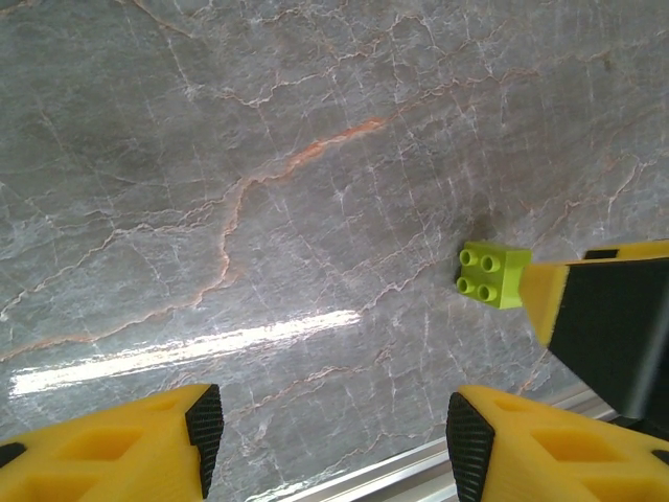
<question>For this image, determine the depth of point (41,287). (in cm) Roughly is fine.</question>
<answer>15 centimetres, roughly.</answer>
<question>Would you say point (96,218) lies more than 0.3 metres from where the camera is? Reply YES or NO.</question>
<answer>NO.</answer>
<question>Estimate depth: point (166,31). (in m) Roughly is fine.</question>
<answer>Its depth is about 0.15 metres.</answer>
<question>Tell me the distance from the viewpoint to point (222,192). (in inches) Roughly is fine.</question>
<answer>That's 7 inches.</answer>
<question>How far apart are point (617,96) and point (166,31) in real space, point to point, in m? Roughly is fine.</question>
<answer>approx 0.28 metres</answer>
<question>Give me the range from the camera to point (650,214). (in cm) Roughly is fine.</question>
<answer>32 centimetres, roughly.</answer>
